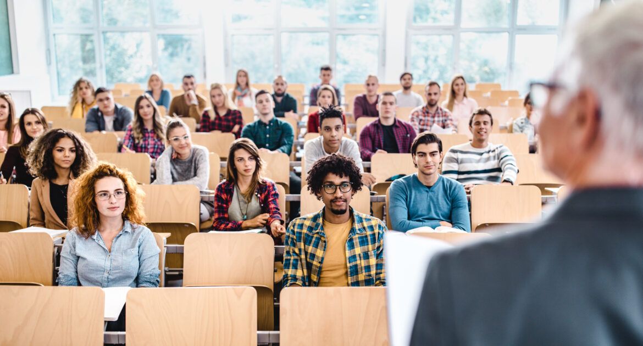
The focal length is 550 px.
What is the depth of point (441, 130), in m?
5.977
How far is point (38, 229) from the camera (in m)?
3.158
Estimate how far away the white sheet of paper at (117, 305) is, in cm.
230.9
